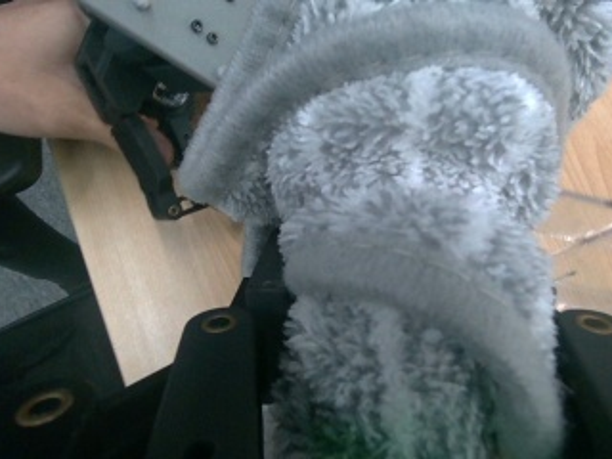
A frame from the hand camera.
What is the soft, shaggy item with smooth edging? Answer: It is a fluffy grey cloth.
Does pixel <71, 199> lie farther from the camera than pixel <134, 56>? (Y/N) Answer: Y
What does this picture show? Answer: A close-up from a gripper's camera of a fluffy grey cloth above a light wooden table, with black gripper parts at the bottom edge.
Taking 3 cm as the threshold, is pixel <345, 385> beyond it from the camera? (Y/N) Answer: Y
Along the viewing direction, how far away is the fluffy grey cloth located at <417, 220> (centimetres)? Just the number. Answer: 6.2
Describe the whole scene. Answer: A fluffy grey cloth with smooth grey edging is bunched up in front of the camera, covering much of the view. Behind it is a light wooden table, with black gripper parts along the bottom. At the upper left, a person's bare arm is next to a black and grey device.
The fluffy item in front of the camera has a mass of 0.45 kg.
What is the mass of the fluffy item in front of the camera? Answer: 0.45 kg
